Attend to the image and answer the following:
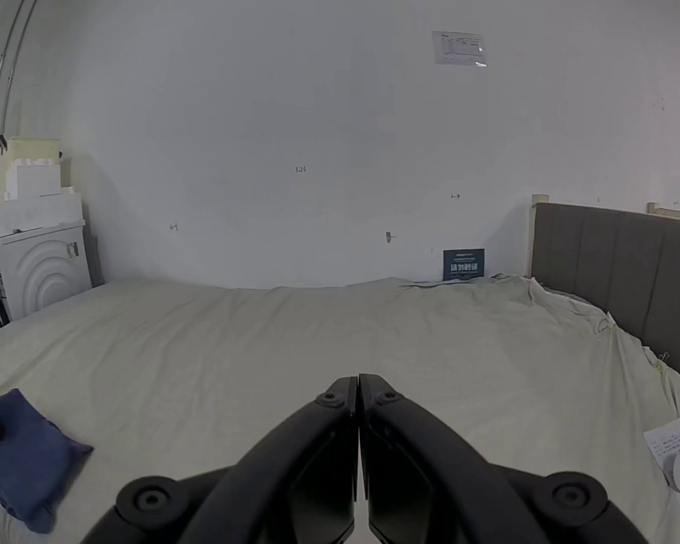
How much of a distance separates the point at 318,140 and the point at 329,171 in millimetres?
134

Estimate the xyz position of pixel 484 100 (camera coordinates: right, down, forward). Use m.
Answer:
(0.580, -0.691, 0.959)

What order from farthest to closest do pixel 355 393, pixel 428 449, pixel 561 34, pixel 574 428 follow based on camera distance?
pixel 561 34, pixel 574 428, pixel 355 393, pixel 428 449

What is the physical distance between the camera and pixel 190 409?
45.5 cm

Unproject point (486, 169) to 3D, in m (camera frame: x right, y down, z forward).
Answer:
(0.588, -0.409, 1.035)

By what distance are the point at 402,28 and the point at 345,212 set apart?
0.824m

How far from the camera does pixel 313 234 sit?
1182 millimetres

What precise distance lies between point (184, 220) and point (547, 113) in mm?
1697

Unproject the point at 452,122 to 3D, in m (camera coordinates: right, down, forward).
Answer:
(0.440, -0.590, 1.003)

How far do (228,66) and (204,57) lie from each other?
155 mm

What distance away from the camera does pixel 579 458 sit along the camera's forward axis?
0.259m

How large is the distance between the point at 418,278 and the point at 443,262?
0.124 m

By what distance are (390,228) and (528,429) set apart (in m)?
0.904

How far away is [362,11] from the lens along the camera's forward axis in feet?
2.970

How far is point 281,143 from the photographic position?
110.2cm

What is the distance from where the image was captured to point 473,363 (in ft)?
1.762

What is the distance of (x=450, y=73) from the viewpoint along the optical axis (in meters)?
0.947

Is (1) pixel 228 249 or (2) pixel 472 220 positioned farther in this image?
(1) pixel 228 249

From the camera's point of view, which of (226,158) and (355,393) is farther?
(226,158)

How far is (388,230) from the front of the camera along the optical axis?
3.756ft

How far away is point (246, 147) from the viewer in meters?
1.121

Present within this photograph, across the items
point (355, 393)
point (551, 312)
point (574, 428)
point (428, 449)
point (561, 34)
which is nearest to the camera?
point (428, 449)

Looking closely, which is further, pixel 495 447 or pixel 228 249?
pixel 228 249
